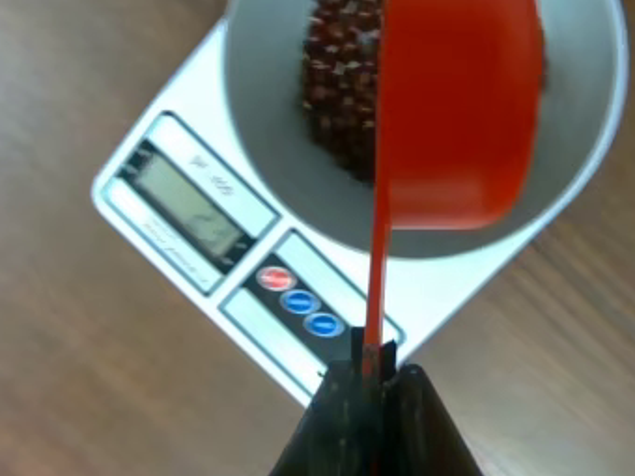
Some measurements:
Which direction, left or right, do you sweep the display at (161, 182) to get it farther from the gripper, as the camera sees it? left
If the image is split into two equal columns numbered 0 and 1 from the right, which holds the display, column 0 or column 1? column 1
